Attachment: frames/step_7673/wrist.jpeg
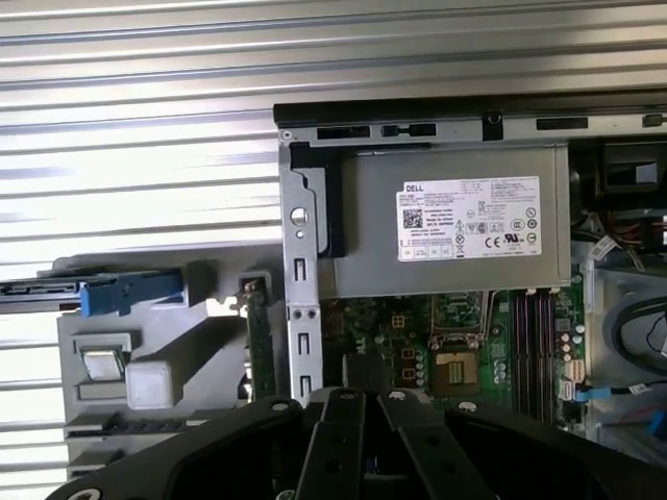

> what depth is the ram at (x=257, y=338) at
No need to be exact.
12 inches
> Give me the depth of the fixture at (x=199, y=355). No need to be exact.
12 inches
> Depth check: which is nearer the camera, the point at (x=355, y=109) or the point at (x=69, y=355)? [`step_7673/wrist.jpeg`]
the point at (x=355, y=109)
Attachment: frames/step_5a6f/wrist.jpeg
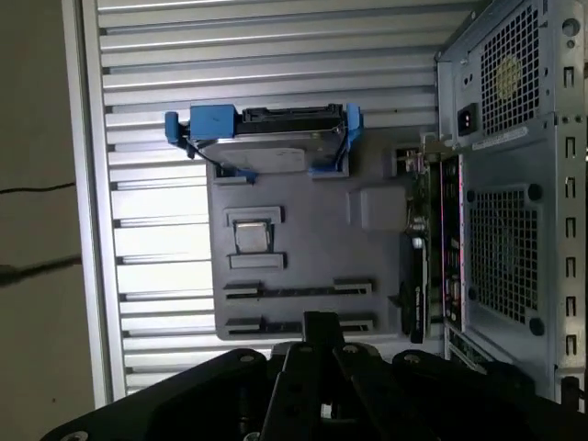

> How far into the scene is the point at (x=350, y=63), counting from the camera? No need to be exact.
14 inches
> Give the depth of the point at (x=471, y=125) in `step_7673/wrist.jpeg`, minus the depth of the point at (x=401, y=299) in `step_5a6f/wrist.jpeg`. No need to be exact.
-5 inches
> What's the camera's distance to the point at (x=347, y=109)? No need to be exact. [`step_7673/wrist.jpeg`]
8 inches
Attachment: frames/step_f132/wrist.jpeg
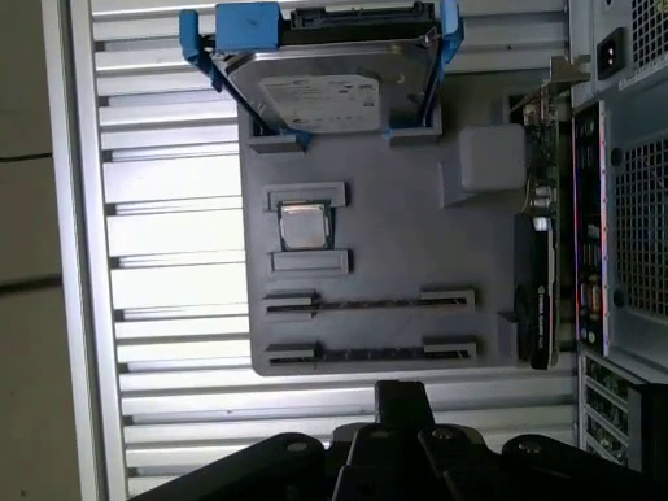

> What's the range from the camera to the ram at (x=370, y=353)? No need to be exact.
14 inches
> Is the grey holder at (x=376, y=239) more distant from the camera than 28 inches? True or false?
false
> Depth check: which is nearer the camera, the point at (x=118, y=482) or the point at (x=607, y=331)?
the point at (x=607, y=331)
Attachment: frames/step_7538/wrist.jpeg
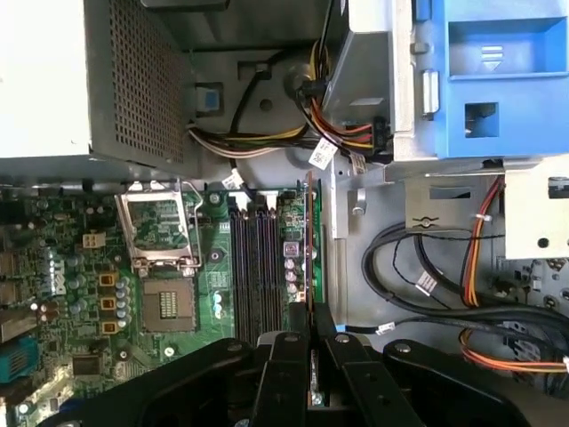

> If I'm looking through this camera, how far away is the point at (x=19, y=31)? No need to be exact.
5 inches
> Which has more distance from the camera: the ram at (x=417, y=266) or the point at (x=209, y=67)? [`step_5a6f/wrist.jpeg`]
the point at (x=209, y=67)
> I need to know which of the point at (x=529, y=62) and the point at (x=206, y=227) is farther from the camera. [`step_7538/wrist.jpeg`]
the point at (x=206, y=227)
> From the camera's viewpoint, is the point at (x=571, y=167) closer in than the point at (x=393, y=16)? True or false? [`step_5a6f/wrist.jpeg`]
true
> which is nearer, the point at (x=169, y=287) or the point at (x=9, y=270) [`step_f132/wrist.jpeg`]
the point at (x=169, y=287)
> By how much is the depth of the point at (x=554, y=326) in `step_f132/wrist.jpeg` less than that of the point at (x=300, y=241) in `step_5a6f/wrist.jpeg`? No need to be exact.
3 inches
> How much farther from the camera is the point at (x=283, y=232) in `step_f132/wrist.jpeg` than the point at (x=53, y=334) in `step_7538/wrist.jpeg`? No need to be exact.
3 inches
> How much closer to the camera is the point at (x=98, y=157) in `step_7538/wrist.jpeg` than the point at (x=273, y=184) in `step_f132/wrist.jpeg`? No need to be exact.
9 inches
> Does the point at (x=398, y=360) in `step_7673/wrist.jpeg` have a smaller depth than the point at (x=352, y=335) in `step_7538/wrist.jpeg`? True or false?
false
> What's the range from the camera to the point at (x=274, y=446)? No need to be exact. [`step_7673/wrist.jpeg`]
4 inches
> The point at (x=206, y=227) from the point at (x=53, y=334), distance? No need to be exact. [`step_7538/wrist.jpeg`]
6 inches
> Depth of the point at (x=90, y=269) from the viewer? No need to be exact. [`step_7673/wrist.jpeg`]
15 inches
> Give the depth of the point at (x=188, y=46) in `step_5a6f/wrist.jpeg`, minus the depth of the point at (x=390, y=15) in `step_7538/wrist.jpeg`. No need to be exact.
10 inches
